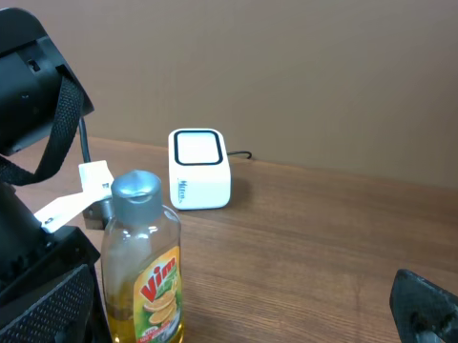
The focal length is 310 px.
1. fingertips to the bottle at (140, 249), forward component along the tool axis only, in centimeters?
8.7 centimeters.
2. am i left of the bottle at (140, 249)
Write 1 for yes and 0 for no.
0
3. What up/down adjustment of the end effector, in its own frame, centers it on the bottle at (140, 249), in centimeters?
Down: 5.7 centimeters.
